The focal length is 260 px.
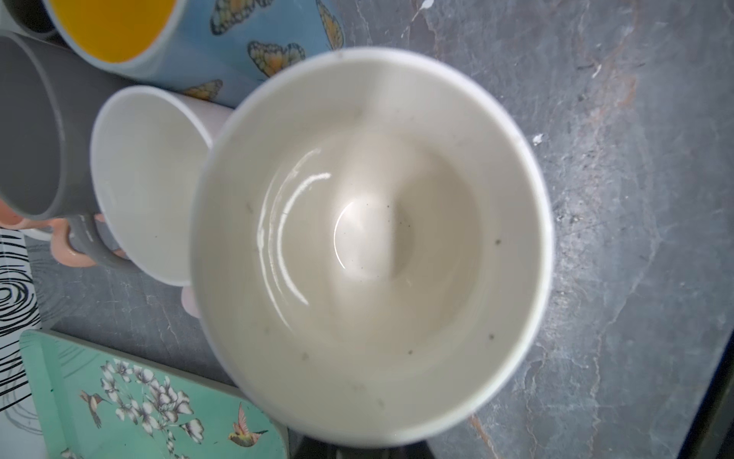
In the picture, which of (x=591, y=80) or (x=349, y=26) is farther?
(x=349, y=26)

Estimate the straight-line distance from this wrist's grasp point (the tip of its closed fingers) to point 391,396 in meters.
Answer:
0.019

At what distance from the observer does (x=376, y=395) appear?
0.253 ft

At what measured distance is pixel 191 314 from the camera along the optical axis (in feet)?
0.892

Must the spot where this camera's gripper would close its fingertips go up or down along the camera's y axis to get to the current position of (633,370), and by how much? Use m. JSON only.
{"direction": "down", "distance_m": 0.029}

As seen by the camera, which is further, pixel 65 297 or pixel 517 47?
pixel 65 297

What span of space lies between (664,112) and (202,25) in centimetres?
21.9

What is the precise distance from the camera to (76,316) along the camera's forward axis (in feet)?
1.144

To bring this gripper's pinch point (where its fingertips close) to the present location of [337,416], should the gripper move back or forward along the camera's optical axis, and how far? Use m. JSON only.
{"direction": "back", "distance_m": 0.025}

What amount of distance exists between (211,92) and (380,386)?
5.29 inches

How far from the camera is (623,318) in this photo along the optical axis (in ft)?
0.517

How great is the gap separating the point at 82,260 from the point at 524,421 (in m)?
0.340

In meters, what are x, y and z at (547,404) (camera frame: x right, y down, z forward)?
(0.129, 0.112, 0.180)

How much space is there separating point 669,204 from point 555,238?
0.055m

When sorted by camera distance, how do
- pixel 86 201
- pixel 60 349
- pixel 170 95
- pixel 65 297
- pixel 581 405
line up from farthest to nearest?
pixel 60 349 > pixel 65 297 > pixel 581 405 > pixel 86 201 > pixel 170 95

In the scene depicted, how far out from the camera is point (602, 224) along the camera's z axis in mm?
152

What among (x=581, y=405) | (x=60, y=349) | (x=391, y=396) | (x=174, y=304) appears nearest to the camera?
(x=391, y=396)

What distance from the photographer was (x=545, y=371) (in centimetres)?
17.7

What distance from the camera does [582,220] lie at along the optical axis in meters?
0.155

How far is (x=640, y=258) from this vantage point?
150mm

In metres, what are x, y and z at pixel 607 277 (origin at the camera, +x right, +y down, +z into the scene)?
(0.148, 0.025, 0.157)

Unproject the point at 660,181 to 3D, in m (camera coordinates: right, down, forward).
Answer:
(0.163, -0.027, 0.141)

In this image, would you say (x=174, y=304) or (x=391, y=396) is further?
(x=174, y=304)

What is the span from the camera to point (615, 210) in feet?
0.491

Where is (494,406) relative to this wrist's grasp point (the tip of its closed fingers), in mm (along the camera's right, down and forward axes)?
(98, 70, 98)

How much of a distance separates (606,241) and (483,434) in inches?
6.21

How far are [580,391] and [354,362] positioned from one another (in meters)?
0.179
